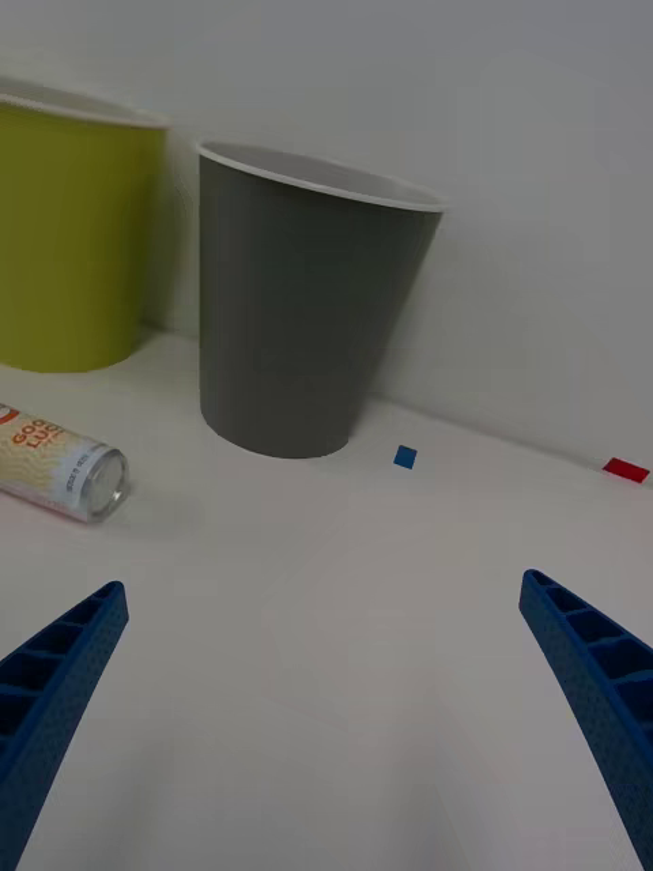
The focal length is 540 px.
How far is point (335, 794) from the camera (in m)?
0.26
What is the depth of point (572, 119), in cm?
44.5
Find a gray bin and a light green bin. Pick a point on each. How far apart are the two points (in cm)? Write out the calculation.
Gray bin: at (299, 328), depth ≈ 40.4 cm
Light green bin: at (70, 245), depth ≈ 44.7 cm
Difference across the image ≈ 21.2 cm
Depth difference = 44.7 - 40.4 = 4.3 cm
Straight-line distance = sqrt(difference across the image^2 + depth difference^2) = sqrt(21.2^2 + 4.3^2) = 21.6 cm
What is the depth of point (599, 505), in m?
0.54
